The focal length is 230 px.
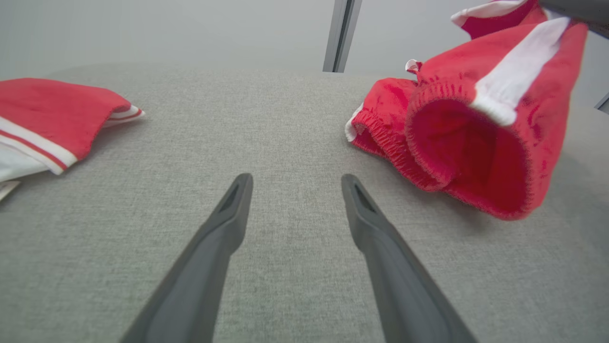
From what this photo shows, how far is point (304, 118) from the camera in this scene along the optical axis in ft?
0.808

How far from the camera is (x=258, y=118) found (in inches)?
9.37

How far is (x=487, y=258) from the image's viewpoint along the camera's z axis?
155 millimetres

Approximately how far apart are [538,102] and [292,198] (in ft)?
0.519

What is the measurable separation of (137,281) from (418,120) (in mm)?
192

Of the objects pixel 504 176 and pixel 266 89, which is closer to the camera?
pixel 504 176

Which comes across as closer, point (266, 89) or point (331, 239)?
point (331, 239)

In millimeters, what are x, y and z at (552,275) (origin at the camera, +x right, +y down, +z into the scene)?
(172, 77, 151)

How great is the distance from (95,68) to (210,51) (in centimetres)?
32.0

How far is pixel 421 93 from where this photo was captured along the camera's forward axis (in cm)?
14.6

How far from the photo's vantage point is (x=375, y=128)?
190 mm

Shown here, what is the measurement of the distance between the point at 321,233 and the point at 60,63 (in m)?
0.829

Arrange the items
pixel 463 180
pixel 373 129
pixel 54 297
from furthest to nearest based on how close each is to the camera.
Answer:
pixel 373 129, pixel 463 180, pixel 54 297

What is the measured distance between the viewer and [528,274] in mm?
150

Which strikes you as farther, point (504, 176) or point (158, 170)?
point (158, 170)

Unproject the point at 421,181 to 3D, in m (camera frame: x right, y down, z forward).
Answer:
(0.088, 0.013, 0.174)

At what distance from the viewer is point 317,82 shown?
326 mm

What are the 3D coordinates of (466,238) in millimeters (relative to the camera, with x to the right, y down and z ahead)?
(116, 53, 163)

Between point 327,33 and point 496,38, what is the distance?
0.515 meters

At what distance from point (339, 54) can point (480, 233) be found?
1.958ft

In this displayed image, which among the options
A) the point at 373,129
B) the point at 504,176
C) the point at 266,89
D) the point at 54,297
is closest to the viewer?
the point at 54,297

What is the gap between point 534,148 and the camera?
124 millimetres

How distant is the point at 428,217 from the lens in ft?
0.561
